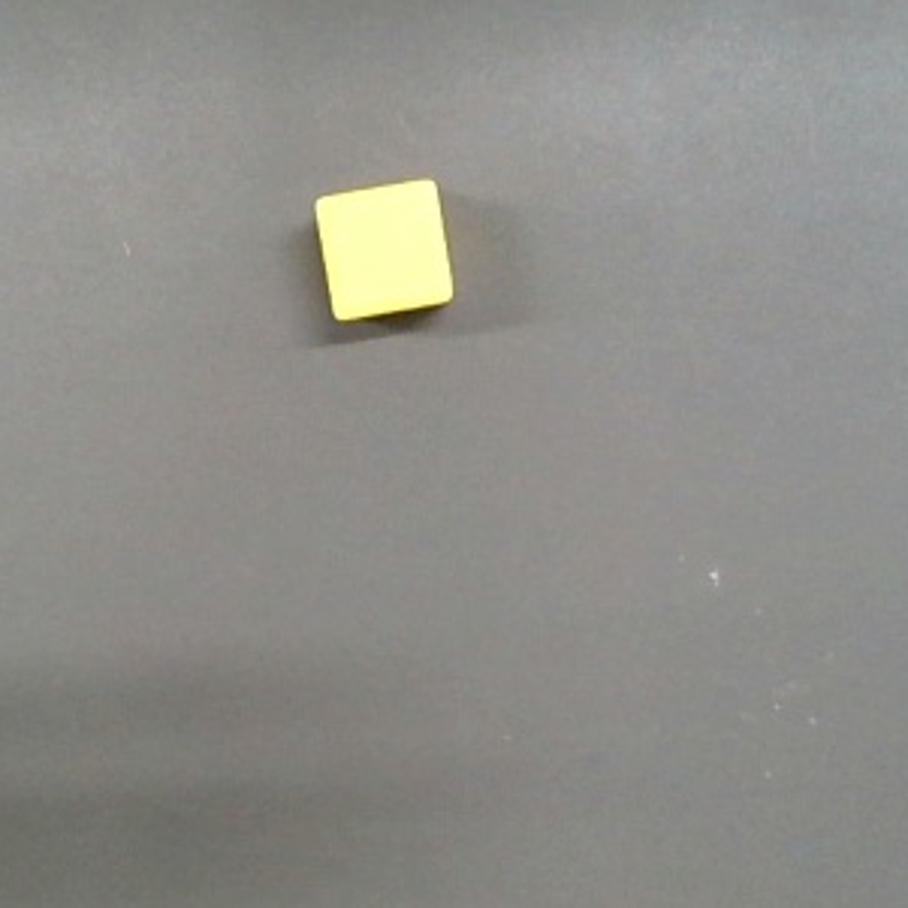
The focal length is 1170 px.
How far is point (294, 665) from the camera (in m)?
0.56
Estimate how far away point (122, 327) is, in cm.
53.5
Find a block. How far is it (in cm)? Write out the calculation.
Pixel: (387, 251)
Edges: (374, 187), (395, 312)
Span in pixels = sqrt((395 - 374)**2 + (312 - 187)**2) = 127 px
True span ~ 5.0 cm
Distance = focal length * true span / span in pixels = 1170 * 5.0 / 127 = 46.1 cm
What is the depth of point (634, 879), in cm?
57.4
